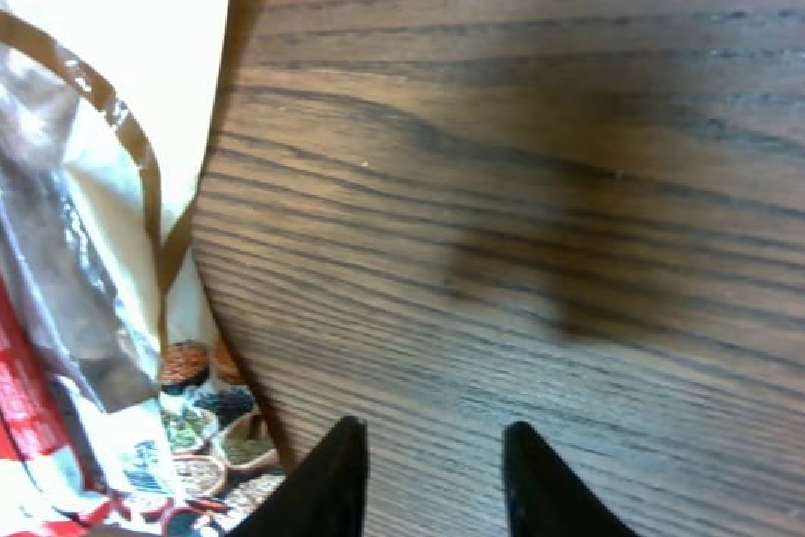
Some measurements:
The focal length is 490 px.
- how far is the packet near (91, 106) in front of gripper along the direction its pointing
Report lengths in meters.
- 0.043 m
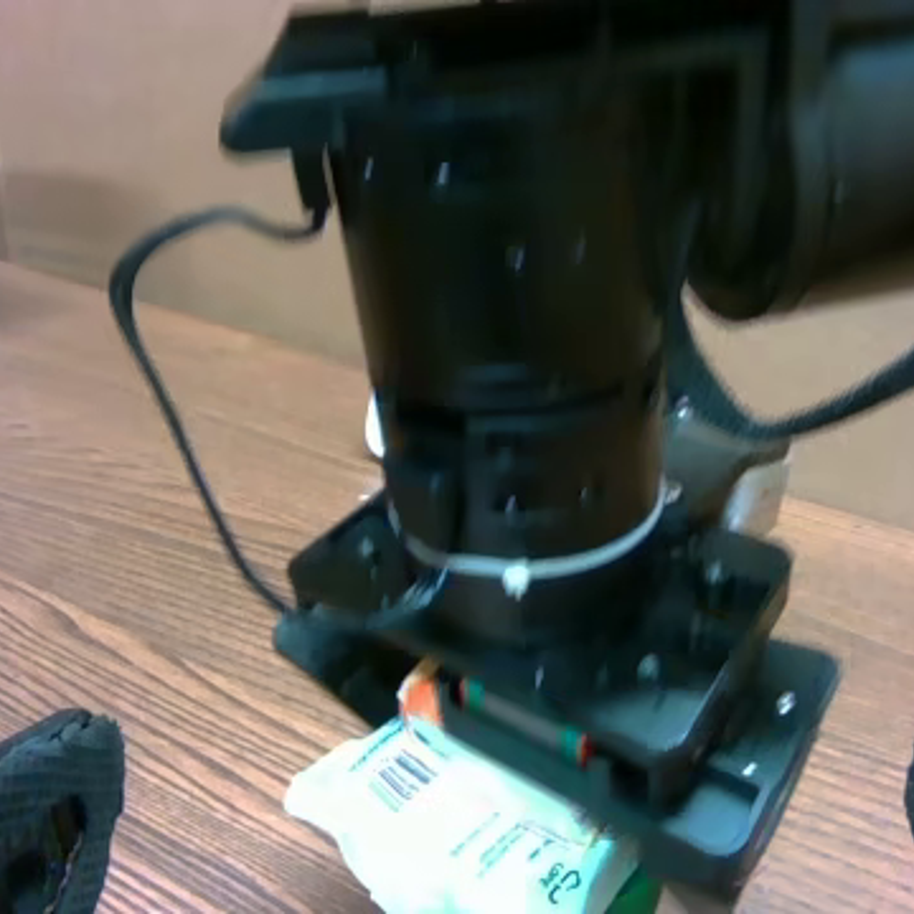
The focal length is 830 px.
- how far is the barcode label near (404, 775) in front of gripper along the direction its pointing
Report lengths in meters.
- 0.075 m
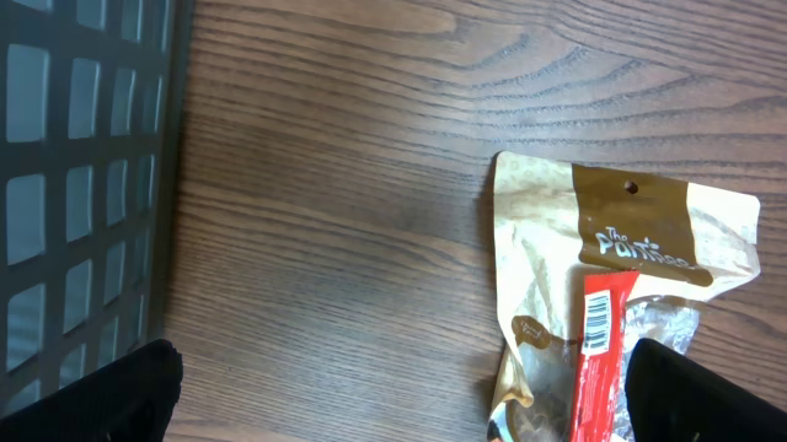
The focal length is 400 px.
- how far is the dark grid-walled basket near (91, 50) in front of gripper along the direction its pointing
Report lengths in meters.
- 0.077 m
